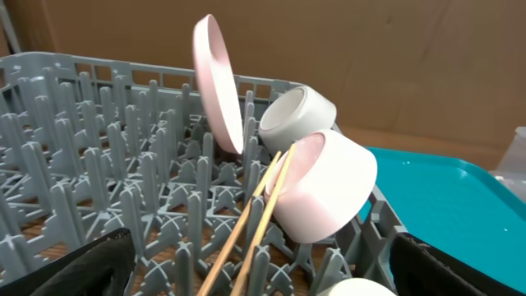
Along the viewing direction, how far away is the small cup at pixel (331, 175)?
8.7 inches

Can you confirm the jaws are lined up with the small cup at pixel (331, 175) to within 1 inch? (Y/N)
N

Does the extended centerline of the gripper come within 1.2 inches of the pink bowl at pixel (227, 128)? (Y/N)
N

